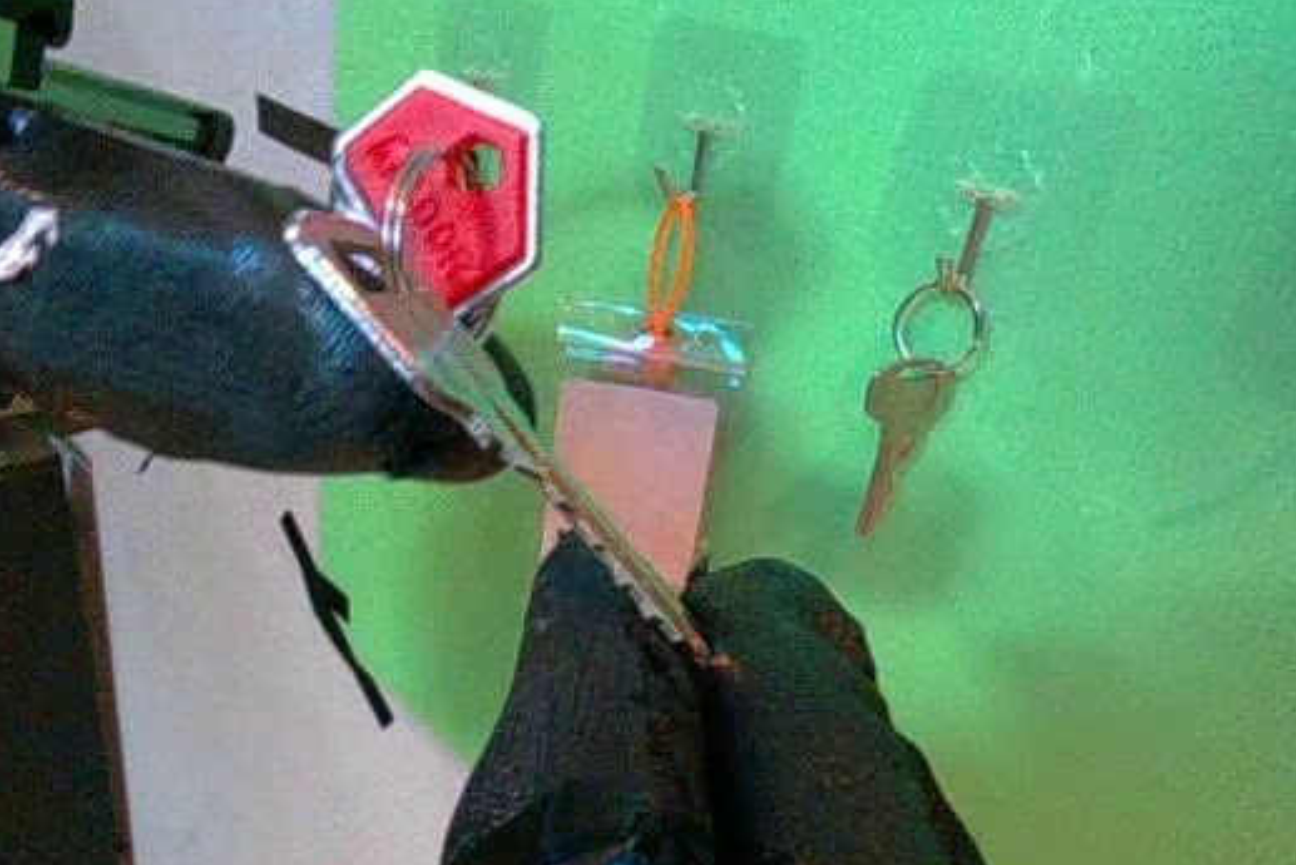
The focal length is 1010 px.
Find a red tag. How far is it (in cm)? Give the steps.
Pixel: (475, 204)
Edges: (388, 96), (536, 263)
Span in pixels = sqrt((536 - 388)**2 + (263 - 96)**2) = 223 px
Actual span ~ 1.8 cm
Distance from the camera = focal length * actual span / span in pixels = 1010 * 1.8 / 223 = 8.2 cm
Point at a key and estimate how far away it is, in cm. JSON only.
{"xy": [908, 397], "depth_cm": 24.4}
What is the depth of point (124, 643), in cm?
79.6
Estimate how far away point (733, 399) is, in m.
0.281
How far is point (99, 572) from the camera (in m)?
0.786
